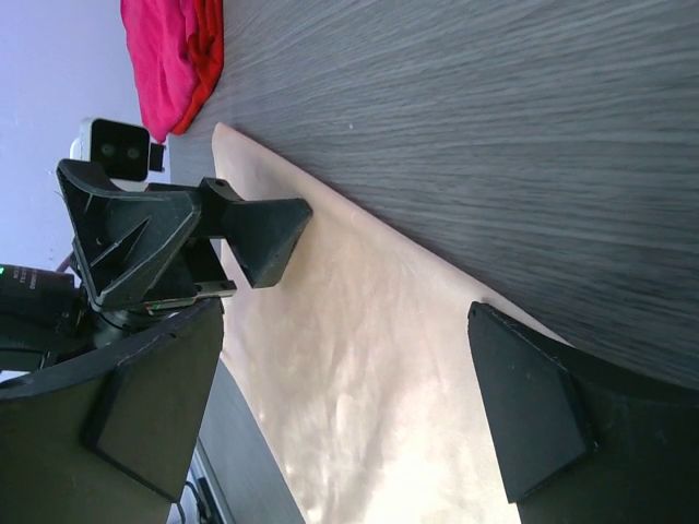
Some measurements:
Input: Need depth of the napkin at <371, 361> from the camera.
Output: Close to 21 centimeters.
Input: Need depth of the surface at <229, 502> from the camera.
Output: Close to 50 centimeters.
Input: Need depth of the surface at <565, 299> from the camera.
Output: Close to 12 centimeters.
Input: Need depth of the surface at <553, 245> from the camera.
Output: Close to 13 centimeters.
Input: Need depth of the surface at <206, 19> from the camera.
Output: Close to 37 centimeters.
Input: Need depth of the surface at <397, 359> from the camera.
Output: Close to 20 centimeters.
